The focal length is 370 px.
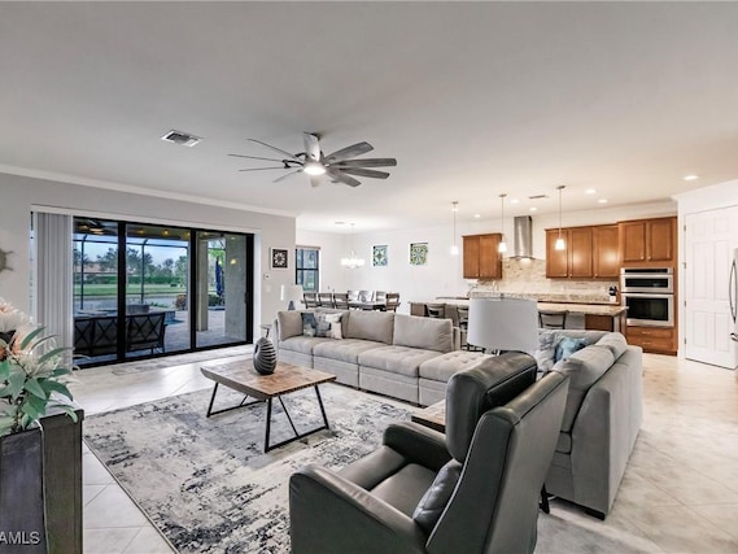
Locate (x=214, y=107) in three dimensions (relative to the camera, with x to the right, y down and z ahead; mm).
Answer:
(-1199, -1318, 2852)

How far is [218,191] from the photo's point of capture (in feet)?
18.7

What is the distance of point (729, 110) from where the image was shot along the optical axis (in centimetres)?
297

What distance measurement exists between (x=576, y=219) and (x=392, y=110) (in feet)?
19.9

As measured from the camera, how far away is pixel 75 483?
1445mm

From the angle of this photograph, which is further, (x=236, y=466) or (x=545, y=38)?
(x=236, y=466)

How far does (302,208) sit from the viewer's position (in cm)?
715

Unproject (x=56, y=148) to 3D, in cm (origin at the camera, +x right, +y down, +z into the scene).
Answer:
(-322, -132, 377)

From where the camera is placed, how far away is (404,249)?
407 inches

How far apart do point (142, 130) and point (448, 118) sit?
271 cm

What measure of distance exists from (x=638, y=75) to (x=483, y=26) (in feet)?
4.19

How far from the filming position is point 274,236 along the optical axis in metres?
7.29

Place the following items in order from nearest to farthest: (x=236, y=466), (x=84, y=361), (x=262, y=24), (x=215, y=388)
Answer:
(x=262, y=24), (x=236, y=466), (x=215, y=388), (x=84, y=361)

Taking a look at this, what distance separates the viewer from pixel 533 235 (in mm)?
8034

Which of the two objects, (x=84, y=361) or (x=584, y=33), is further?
(x=84, y=361)

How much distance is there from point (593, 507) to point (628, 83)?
2.70 m

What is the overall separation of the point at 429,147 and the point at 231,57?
6.97 feet

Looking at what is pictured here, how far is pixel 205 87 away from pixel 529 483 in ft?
9.64

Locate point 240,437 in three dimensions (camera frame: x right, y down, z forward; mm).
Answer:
(-1069, 1337, 3058)

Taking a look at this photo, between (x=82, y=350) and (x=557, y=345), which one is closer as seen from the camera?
(x=557, y=345)

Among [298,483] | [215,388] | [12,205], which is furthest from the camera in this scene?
[12,205]

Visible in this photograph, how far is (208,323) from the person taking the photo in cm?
670

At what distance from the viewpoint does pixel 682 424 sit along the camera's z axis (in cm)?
336
